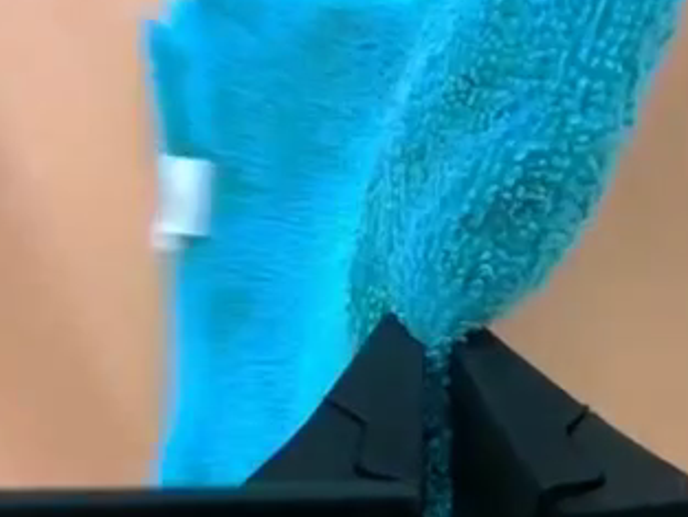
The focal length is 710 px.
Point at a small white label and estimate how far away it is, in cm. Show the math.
Pixel: (185, 174)
Opposite edges: (179, 247), (187, 159)
Apparent size = sqrt((187 - 179)**2 + (247 - 159)**2) = 88 px
Physical size ~ 2.5 cm
Distance = focal length * physical size / apparent size = 710 * 2.5 / 88 = 20.2 cm
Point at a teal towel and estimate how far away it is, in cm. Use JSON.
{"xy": [449, 177], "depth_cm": 10.5}
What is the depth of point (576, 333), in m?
0.198
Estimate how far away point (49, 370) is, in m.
0.215
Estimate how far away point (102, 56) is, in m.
0.196
